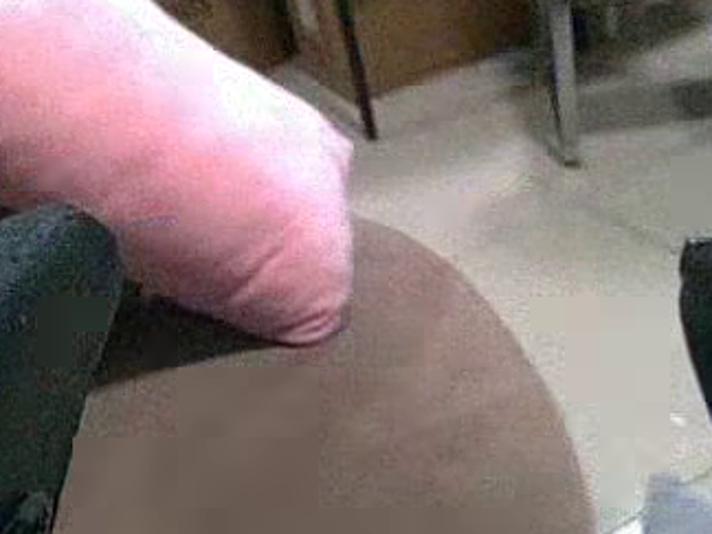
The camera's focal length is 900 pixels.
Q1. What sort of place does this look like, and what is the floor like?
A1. It looks like an indoor room with a pale, hard floor.

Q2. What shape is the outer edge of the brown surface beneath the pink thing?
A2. Curved, like part of a circle

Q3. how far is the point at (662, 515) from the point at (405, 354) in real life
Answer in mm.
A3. 200

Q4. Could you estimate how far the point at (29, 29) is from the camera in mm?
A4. 604

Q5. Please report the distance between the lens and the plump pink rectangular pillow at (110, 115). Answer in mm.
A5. 608

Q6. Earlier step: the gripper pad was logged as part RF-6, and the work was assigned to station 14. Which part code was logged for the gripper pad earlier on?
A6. RF-6

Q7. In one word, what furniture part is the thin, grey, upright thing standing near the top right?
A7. Leg

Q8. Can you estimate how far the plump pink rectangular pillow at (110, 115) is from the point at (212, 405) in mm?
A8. 216

